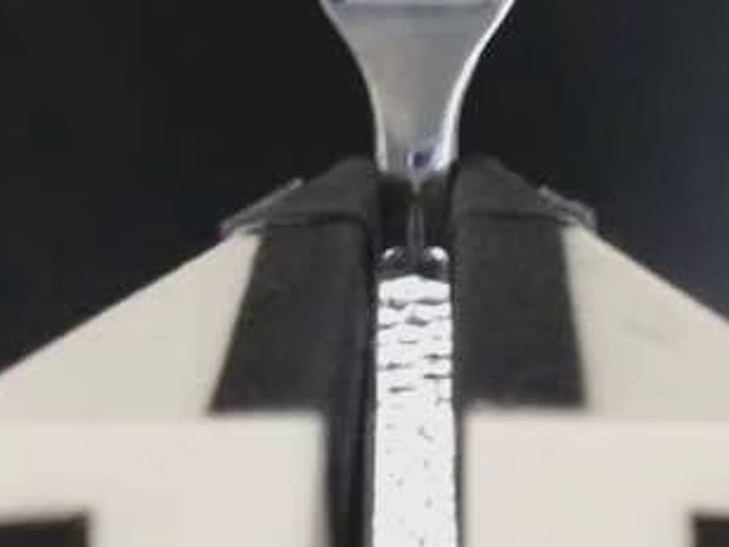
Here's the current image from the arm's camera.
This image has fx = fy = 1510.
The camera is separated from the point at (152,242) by 0.209 m.
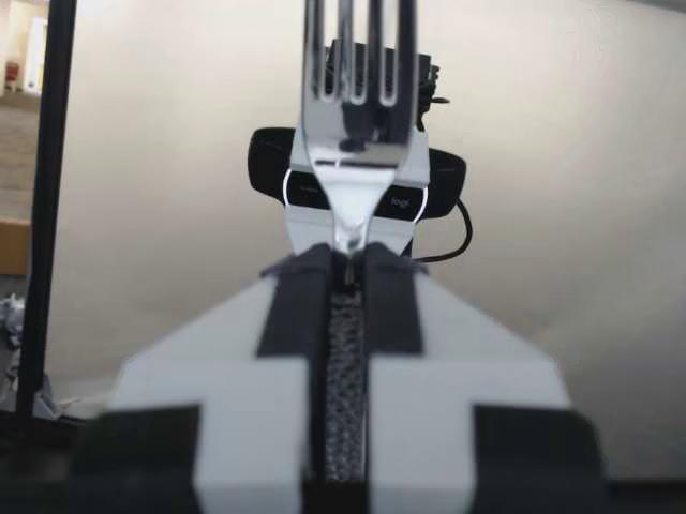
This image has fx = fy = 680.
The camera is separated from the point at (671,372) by 0.793 m.
